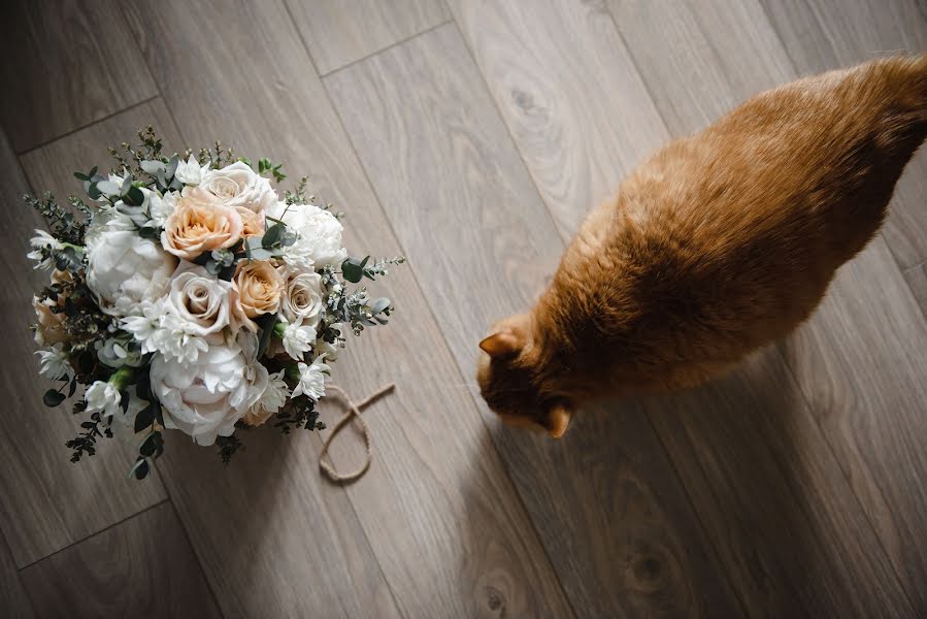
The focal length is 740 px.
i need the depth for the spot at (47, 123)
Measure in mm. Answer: 885
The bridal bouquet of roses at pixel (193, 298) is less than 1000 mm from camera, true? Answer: Yes
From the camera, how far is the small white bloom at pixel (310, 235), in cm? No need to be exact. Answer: 63
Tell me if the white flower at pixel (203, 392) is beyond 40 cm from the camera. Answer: Yes
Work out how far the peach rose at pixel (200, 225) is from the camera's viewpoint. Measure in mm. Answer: 589
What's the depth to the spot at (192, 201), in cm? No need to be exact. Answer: 59
